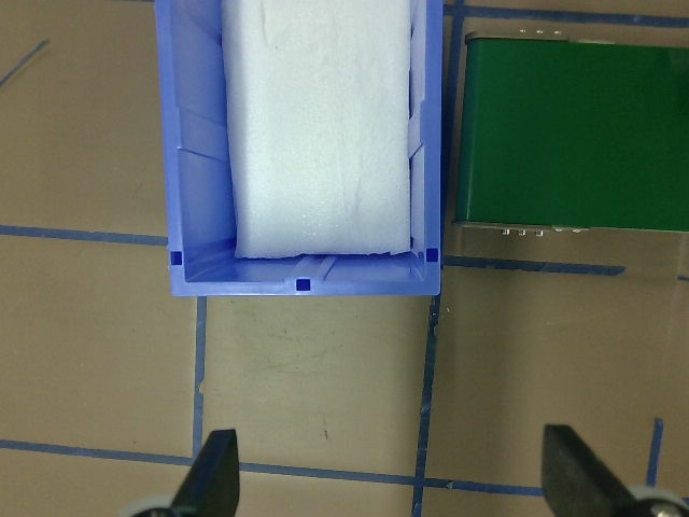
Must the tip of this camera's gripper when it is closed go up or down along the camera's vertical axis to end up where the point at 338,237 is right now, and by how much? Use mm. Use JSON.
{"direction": "up", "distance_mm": 77}

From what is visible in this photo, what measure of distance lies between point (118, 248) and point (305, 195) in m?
0.205

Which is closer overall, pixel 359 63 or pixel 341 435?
pixel 359 63

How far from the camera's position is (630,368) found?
503 mm

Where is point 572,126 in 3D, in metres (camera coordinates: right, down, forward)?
(0.184, -0.108, 0.410)

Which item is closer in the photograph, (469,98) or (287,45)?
(469,98)

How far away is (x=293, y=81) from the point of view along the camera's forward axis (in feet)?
1.485

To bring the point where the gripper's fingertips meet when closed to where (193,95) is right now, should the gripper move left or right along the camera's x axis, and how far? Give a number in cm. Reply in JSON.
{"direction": "left", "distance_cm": 13.5}

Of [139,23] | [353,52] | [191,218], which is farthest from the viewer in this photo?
[139,23]

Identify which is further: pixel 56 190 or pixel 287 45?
pixel 56 190

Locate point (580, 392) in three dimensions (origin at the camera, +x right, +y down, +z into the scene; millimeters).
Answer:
(237, 138, 509)

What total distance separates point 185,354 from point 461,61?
1.317ft

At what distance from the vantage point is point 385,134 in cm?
45.6

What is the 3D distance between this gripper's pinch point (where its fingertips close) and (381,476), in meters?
0.405

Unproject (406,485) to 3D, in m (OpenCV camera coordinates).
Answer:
(0.061, 0.242, 0.528)

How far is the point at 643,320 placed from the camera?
1.629 ft

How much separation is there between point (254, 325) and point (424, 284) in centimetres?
21.8

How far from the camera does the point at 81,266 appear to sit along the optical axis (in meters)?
0.512

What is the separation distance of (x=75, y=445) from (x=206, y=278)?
30.4cm

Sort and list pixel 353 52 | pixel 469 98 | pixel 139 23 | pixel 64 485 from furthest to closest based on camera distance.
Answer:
pixel 64 485
pixel 139 23
pixel 353 52
pixel 469 98

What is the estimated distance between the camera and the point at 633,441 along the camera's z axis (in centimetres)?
51.3

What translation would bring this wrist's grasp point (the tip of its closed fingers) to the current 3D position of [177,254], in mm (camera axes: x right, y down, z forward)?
(-140, -61, 211)

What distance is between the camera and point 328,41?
17.68 inches

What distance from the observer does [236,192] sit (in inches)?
18.24

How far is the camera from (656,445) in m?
0.513

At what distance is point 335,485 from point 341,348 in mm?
151

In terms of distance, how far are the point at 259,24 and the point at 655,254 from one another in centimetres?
43.7
